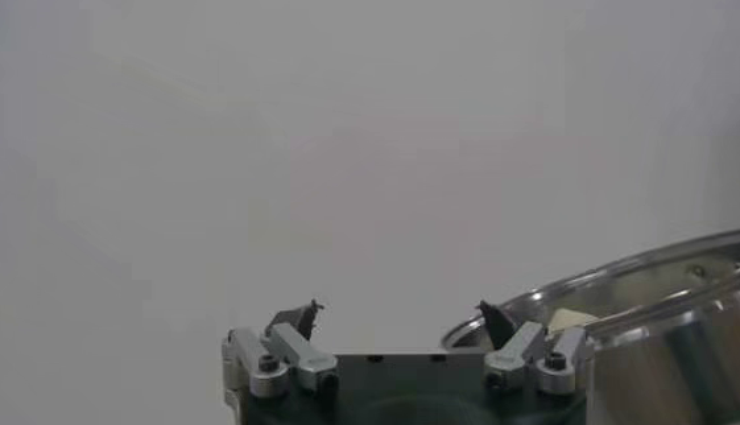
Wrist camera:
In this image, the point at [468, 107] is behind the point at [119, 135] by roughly 9.6 centimeters.
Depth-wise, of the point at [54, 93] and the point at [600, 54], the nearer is the point at [54, 93].
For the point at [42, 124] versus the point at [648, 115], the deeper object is the point at [648, 115].
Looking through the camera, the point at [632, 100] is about 78.5 centimeters away.
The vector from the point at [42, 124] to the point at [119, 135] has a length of 10.4 centimeters.
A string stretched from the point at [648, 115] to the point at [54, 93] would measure 98.7 centimeters.
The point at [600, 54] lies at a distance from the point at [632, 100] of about 10.4 centimeters.
